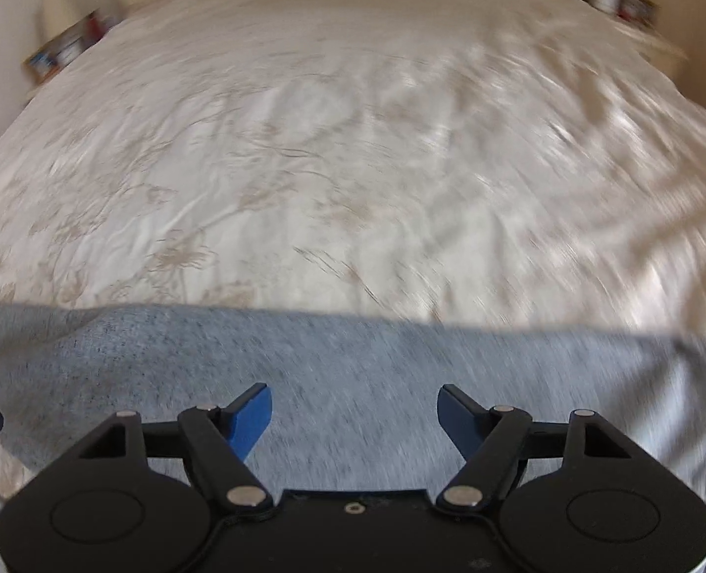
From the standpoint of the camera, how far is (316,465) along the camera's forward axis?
0.715ft

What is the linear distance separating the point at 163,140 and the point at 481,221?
17.43 inches

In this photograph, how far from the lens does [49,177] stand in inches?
18.74

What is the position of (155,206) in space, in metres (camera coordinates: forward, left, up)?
(0.375, 0.226, 0.094)

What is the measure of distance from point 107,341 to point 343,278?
0.23 meters

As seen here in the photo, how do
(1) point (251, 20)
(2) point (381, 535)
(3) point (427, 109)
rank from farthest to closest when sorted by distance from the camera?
(1) point (251, 20)
(3) point (427, 109)
(2) point (381, 535)

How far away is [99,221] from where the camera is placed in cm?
37.9

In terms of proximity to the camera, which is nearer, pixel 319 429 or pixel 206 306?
pixel 319 429

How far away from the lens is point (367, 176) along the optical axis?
36.1cm

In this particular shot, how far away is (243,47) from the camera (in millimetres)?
638

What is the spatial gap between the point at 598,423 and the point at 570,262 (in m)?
0.24

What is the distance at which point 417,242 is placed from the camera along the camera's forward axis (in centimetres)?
31.2

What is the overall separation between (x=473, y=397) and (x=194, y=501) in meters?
0.21

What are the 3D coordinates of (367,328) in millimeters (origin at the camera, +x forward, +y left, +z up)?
(267, -11, -30)

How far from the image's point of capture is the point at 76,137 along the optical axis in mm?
536

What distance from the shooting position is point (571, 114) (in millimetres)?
395

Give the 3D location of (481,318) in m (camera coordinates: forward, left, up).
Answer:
(0.264, -0.097, -0.024)

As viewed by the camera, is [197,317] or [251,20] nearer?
[197,317]

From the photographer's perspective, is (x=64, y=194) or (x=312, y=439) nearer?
(x=312, y=439)

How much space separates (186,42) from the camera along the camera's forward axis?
745mm

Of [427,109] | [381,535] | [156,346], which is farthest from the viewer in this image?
[427,109]

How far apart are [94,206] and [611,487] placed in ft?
1.80

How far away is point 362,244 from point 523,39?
0.63 metres
